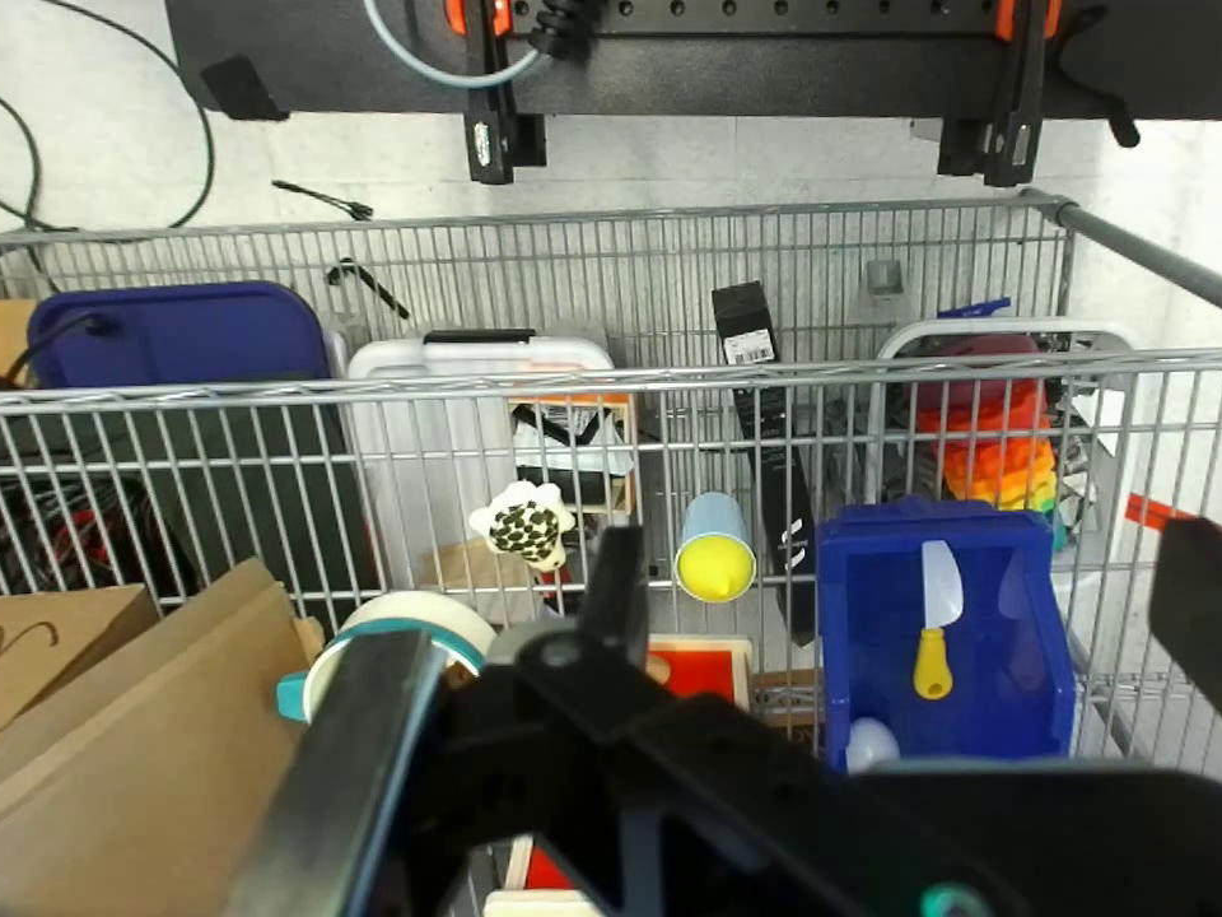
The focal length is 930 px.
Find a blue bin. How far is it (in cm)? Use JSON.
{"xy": [1006, 715], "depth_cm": 60.1}
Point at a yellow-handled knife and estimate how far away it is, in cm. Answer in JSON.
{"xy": [943, 583], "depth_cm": 62.4}
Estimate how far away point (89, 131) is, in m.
1.18
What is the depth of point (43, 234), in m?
1.11
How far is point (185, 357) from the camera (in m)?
0.96
